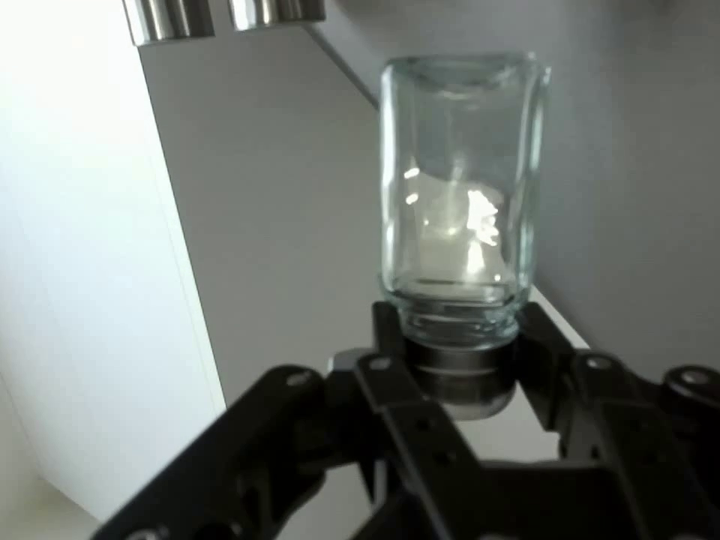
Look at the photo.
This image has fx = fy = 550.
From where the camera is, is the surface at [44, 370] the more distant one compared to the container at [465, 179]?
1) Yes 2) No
1)

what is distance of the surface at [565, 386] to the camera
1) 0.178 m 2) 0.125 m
2)

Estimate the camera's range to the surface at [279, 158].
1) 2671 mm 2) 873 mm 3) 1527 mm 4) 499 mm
4)

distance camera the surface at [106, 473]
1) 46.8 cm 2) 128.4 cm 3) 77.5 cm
3)

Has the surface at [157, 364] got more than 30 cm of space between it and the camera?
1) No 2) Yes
2)

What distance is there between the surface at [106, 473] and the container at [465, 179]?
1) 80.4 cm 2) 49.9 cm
1)

